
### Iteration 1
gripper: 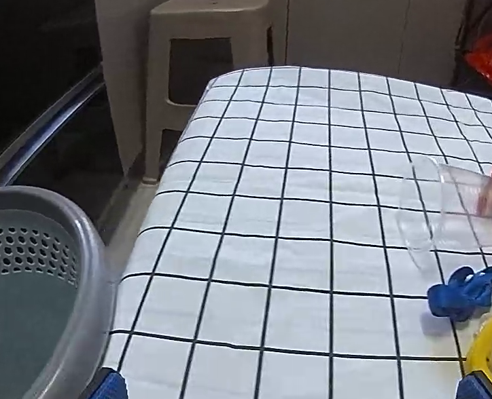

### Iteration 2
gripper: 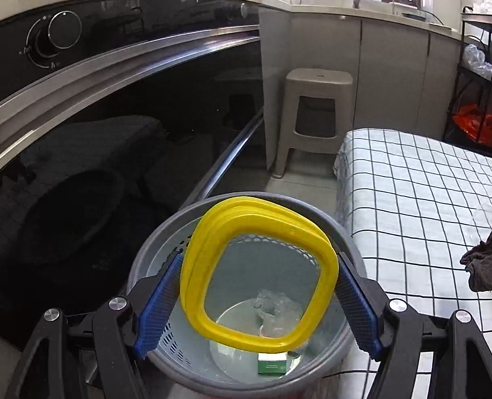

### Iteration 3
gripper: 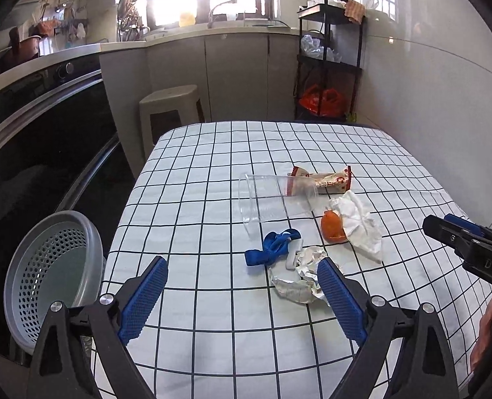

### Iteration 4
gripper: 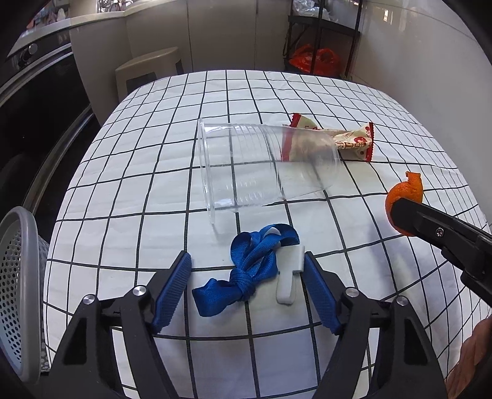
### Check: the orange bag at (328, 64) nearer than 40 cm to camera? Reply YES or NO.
NO

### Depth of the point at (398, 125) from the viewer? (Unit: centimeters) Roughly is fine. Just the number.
25

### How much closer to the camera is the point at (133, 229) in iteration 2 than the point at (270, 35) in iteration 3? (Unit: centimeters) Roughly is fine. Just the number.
48

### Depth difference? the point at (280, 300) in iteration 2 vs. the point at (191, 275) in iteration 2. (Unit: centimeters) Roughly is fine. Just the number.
33

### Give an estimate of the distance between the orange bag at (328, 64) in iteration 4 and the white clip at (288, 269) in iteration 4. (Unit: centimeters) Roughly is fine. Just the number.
84

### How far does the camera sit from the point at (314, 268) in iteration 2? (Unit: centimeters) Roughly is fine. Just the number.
35

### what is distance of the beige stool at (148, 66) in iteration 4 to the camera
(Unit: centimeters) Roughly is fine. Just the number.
53

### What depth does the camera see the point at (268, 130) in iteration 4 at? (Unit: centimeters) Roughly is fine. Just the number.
11

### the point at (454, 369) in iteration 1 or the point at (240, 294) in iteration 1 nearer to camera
point at (454, 369) in iteration 1

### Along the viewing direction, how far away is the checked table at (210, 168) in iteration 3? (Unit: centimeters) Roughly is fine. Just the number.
36

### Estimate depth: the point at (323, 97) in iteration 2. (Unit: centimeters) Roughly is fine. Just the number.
87

